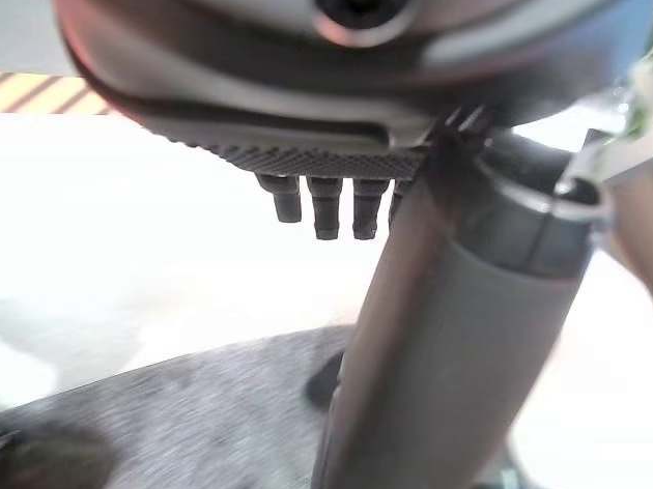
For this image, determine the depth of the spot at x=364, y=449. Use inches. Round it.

Looks like 3 inches.

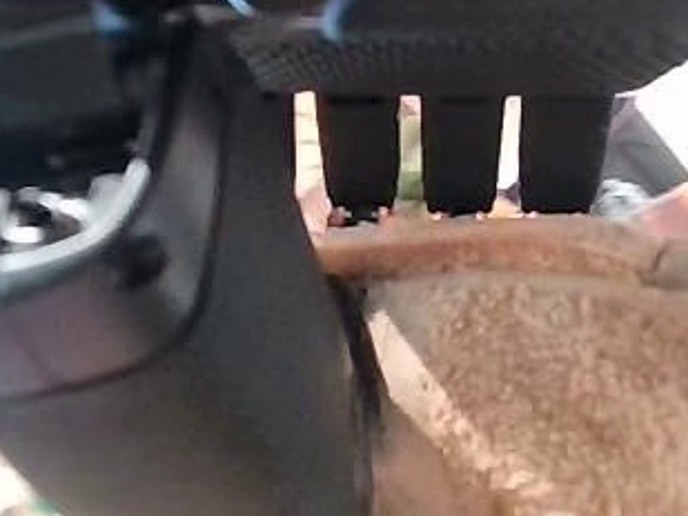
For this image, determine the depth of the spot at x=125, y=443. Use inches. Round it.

Looks like 3 inches.

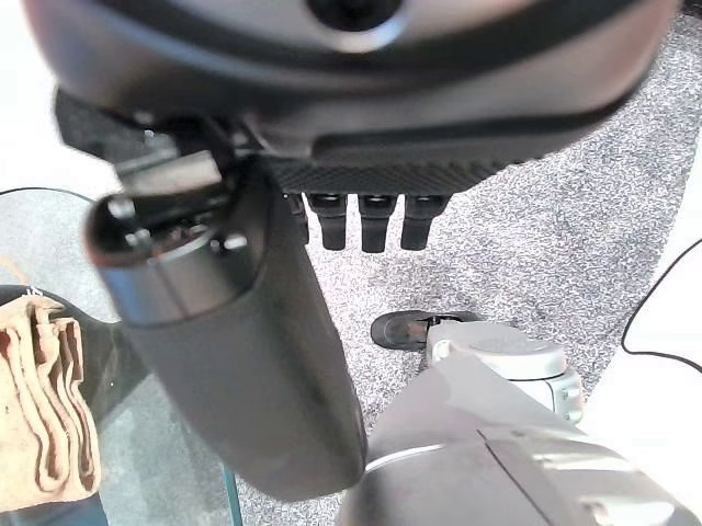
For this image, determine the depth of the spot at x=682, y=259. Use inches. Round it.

Looks like 21 inches.

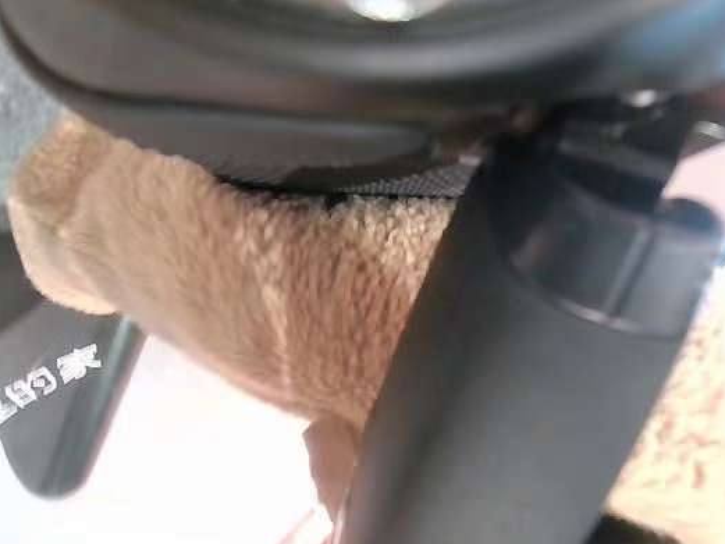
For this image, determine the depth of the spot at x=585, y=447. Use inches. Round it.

Looks like 2 inches.

